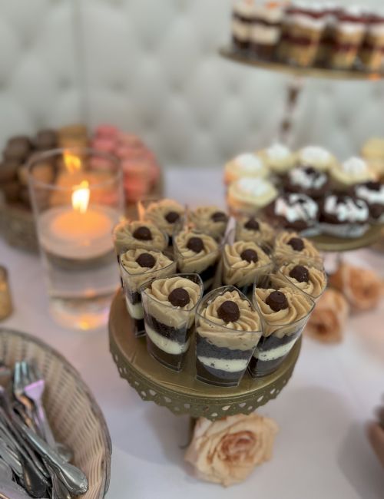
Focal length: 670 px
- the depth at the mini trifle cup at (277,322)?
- Roughly 538 mm.
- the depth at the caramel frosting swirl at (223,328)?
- Roughly 511 mm.
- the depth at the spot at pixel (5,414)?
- Roughly 590 mm.
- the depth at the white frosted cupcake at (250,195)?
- Roughly 777 mm.
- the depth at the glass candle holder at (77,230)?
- Roughly 745 mm.
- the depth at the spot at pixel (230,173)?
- Roughly 857 mm.
